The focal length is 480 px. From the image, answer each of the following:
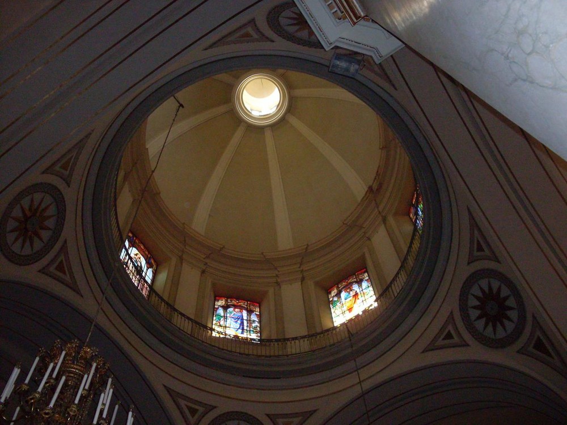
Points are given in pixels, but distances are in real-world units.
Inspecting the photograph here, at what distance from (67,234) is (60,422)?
12.8 feet

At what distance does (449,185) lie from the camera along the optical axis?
8.07m

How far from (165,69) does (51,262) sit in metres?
3.71

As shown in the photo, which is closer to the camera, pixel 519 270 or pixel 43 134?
pixel 43 134

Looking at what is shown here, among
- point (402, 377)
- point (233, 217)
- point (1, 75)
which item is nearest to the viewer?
point (1, 75)

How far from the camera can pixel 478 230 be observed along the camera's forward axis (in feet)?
25.9

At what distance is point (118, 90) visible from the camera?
19.5 feet

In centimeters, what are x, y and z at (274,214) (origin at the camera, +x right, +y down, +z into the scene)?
(-28, 6, 1468)

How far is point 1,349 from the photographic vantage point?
7.76m

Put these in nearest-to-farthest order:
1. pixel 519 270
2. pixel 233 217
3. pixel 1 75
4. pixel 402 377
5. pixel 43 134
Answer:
pixel 1 75
pixel 43 134
pixel 519 270
pixel 402 377
pixel 233 217

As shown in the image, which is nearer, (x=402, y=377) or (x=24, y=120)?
(x=24, y=120)

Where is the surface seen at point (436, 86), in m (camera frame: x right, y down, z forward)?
(1.91, -1.57, 6.02)

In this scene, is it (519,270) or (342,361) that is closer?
(519,270)

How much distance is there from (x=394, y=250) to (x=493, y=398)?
3.61m

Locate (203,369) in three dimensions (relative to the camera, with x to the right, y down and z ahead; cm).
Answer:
(-152, 300, 922)

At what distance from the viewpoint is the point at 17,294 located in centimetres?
743

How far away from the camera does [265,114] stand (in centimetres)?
1571

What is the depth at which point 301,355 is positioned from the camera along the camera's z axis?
32.5 feet

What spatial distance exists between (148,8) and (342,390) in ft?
23.7

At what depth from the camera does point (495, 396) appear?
8445 millimetres

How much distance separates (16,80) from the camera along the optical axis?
15.8 feet

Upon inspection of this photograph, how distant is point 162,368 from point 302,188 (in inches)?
302

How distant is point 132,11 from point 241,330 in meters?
8.08
